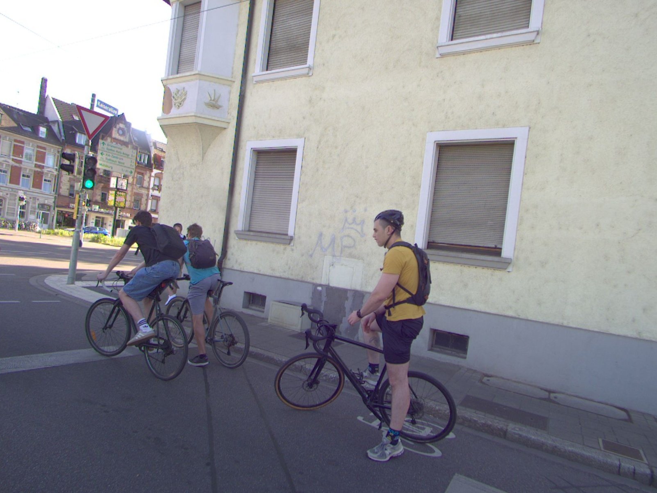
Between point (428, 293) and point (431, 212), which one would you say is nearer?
point (428, 293)

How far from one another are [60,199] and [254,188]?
5722 centimetres

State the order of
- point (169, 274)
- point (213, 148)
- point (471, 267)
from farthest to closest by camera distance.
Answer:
point (213, 148)
point (471, 267)
point (169, 274)

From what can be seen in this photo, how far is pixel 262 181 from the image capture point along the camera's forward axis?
8849mm

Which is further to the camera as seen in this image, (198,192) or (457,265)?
(198,192)

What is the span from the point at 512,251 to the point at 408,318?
360cm

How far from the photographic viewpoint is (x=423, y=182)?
22.6ft

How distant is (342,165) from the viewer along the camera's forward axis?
7709 millimetres

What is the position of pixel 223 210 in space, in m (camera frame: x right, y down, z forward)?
(-2.37, -0.78, 9.16)

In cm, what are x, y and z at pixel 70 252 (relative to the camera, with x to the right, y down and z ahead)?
(-1341, 28, 2071)

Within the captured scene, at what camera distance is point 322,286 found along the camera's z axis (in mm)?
7662

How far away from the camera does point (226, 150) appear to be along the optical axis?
9256mm

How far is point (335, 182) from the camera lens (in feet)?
25.4

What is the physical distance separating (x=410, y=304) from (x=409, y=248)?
0.44 metres

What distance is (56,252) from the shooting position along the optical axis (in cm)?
1962

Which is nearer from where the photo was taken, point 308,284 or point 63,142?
point 308,284

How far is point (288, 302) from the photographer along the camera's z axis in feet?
25.6

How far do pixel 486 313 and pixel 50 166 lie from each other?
205 ft

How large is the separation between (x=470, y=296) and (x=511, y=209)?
1.41 m

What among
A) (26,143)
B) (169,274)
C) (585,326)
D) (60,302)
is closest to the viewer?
(169,274)

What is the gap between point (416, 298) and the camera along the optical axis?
10.8 ft

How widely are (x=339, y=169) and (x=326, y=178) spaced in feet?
1.04

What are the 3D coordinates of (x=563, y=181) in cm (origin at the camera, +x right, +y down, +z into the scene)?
(336, -88, 591)
